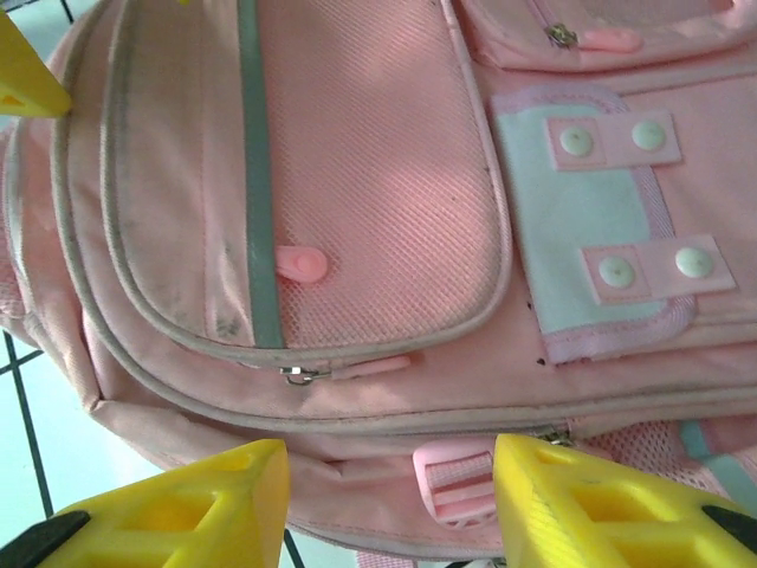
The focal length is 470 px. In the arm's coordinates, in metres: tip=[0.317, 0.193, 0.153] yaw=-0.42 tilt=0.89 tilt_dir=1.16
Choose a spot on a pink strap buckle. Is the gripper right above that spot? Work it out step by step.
Pink strap buckle: at (453, 468)
Where the gripper would land: (393, 480)
Gap right in the image ≈ 0.023 m
Gap up in the image ≈ 0.004 m
Image right, in the arm's axes = (cos(yaw), sin(yaw)) = (cos(-0.42), sin(-0.42)) = (0.913, -0.408)
Image up, in the arm's axes = (-sin(yaw), cos(yaw)) = (0.408, 0.913)
Move = gap right × image right + gap up × image up = 0.023 × (0.913, -0.408) + 0.004 × (0.408, 0.913) = (0.023, -0.006) m
Goal = tip + move = (0.317, 0.193) + (0.023, -0.006) = (0.340, 0.187) m
Distance to move = √(0.023² + (-0.006)²) = 0.024 m
Lined up (within 0.02 m)? 0.024 ≥ 0.02, so no
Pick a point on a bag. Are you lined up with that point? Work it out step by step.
Bag: at (264, 243)
Where the gripper would land: (393, 480)
Gap right in the image ≈ -0.044 m
Gap up in the image ≈ 0.079 m
Image right, in the arm's axes = (cos(yaw), sin(yaw)) = (cos(-0.42), sin(-0.42)) = (0.913, -0.408)
Image up, in the arm's axes = (-sin(yaw), cos(yaw)) = (0.408, 0.913)
Move = gap right × image right + gap up × image up = -0.044 × (0.913, -0.408) + 0.079 × (0.408, 0.913) = (-0.008, 0.090) m
Goal = tip + move = (0.317, 0.193) + (-0.008, 0.090) = (0.309, 0.283) m
Distance to move = √((-0.008)² + 0.090²) = 0.090 m
Lined up (within 0.02 m)? 0.090 ≥ 0.02, so no
